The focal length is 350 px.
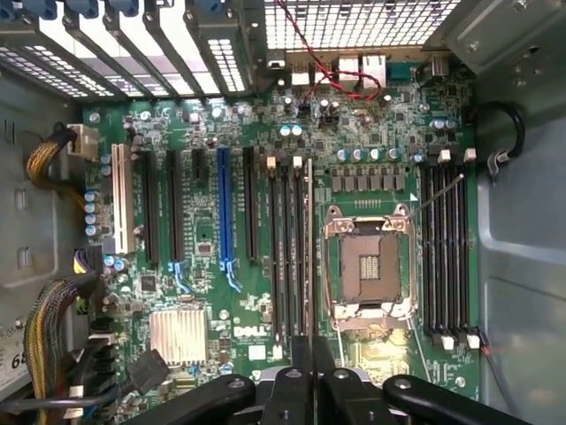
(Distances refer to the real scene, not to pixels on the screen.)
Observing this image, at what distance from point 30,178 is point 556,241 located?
1.092 ft

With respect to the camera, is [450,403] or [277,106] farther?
[277,106]

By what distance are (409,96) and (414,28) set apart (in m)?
0.068

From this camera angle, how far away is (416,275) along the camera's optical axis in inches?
11.35

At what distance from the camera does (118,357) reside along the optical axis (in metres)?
0.288

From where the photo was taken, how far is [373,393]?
0.088 metres

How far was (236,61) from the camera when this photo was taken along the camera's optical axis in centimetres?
21.9

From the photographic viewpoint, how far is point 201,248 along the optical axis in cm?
28.7

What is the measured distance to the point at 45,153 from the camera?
21.7 centimetres

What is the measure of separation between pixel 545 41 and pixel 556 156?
0.066 metres

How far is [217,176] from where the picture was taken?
0.940ft

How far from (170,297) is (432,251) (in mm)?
220

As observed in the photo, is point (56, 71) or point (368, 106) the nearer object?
point (56, 71)

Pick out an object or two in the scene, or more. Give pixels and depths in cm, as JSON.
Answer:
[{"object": "finned silver heat sink", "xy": [177, 336], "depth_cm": 28.1}]

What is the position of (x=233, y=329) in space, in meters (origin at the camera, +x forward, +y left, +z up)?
(0.289, 0.040, -0.094)

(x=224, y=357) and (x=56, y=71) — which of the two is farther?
(x=224, y=357)

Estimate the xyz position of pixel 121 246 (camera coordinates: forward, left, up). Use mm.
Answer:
(273, 127, -24)

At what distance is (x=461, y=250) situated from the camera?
284 millimetres
